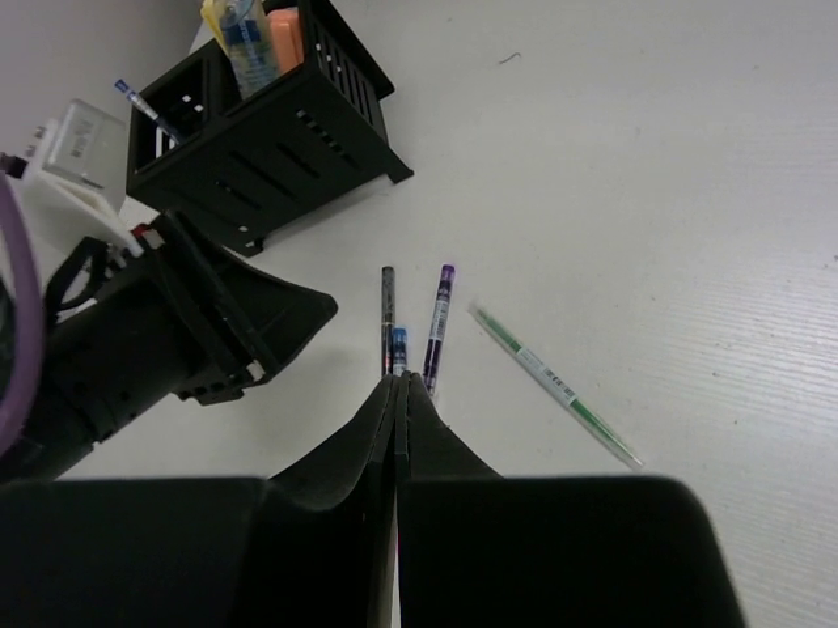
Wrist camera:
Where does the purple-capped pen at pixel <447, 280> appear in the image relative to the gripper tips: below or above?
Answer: Above
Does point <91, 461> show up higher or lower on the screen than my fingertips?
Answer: Lower
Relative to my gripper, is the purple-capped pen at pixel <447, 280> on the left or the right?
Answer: Right
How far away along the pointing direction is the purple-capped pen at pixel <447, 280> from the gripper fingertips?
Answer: 0.190m
